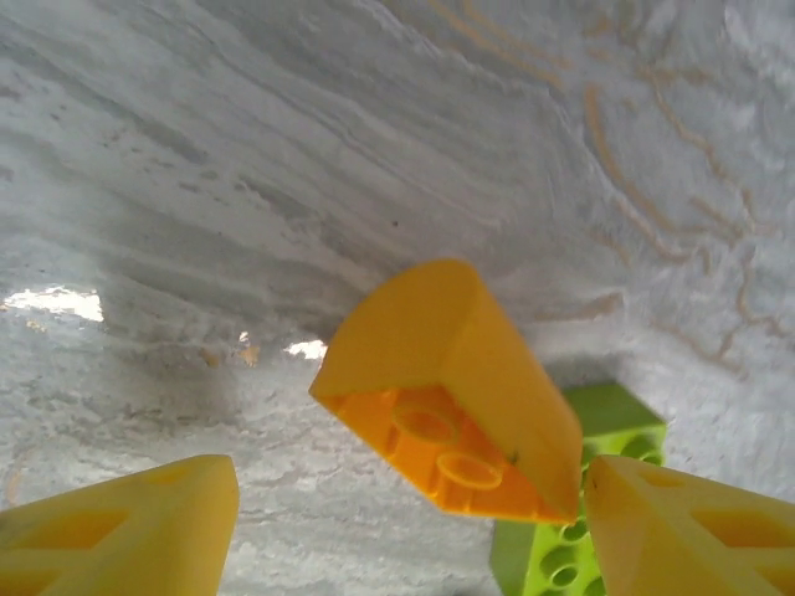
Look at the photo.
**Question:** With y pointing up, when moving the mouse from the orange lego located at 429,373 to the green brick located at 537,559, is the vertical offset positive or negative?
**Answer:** negative

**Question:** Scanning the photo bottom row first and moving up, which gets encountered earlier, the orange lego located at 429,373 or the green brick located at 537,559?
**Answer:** the green brick

